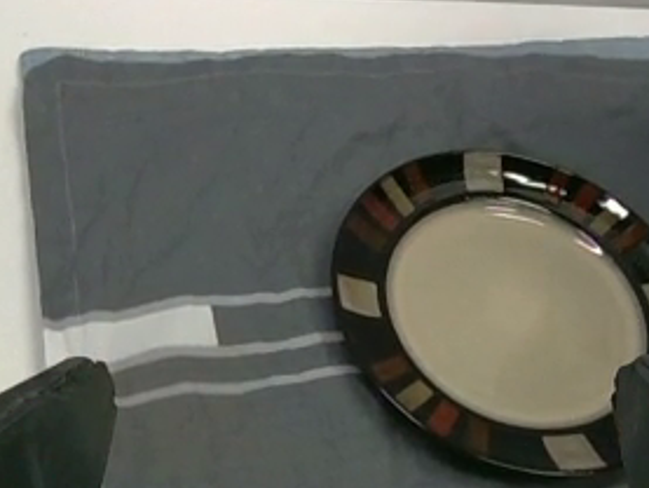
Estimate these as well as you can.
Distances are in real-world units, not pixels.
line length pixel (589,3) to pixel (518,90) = 16.7 cm
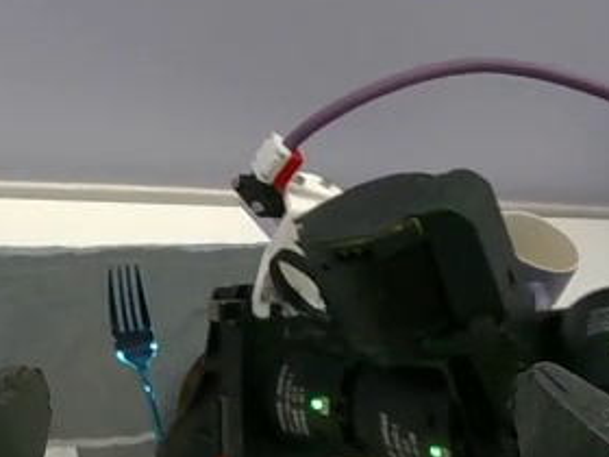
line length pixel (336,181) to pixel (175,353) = 32.2 cm
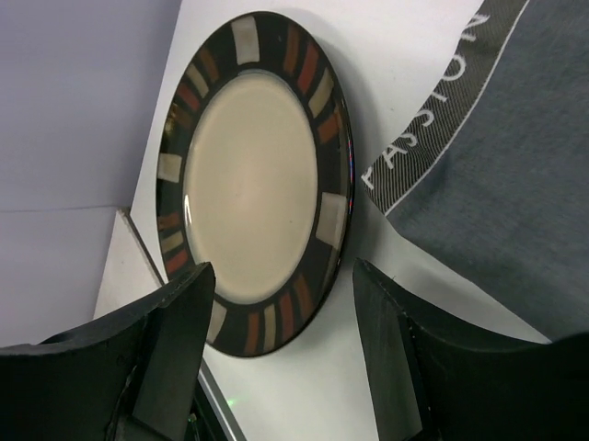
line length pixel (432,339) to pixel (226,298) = 21.2 cm
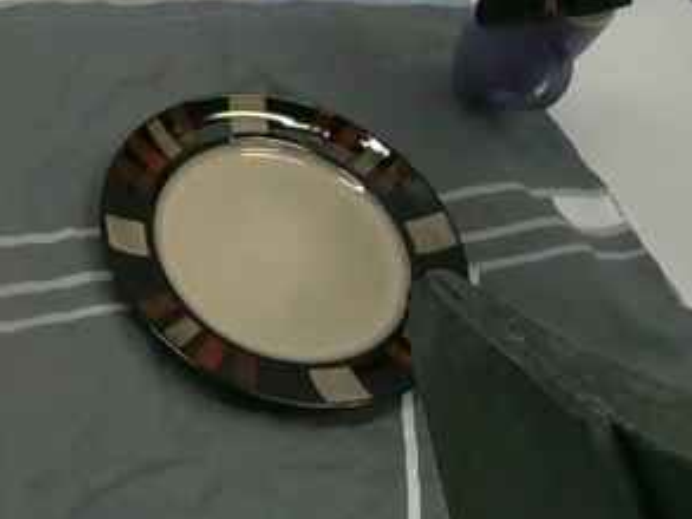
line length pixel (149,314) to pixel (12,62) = 20.3 cm
